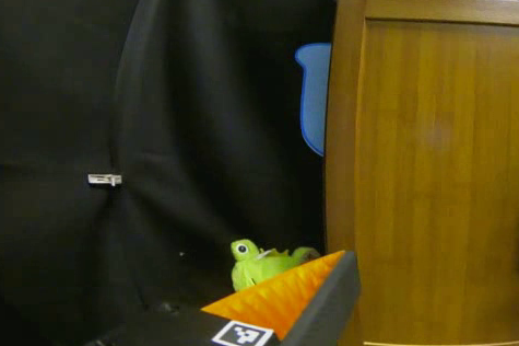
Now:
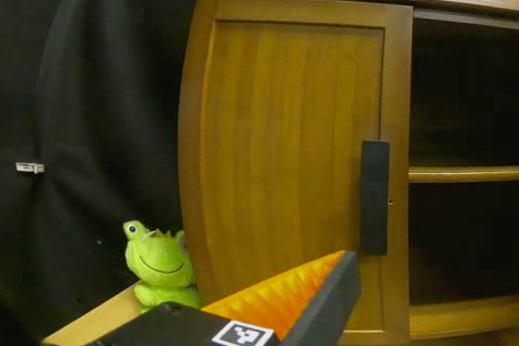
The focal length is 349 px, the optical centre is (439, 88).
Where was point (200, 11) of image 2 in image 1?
[345, 9]
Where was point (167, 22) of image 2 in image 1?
[264, 24]
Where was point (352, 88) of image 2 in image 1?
out of view
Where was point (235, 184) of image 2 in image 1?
[395, 200]
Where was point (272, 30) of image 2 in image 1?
[435, 29]
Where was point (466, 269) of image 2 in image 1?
out of view
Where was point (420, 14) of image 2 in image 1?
out of view
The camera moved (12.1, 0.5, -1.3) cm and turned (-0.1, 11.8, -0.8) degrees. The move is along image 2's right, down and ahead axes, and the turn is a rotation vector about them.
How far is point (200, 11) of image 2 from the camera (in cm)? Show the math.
In image 1: (345, 9)
Lens distortion: too large to triangulate
Estimated depth ≈ 35.2 cm
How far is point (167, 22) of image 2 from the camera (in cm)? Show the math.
In image 1: (264, 24)
Lens distortion: too large to triangulate
Estimated depth ≈ 69.9 cm
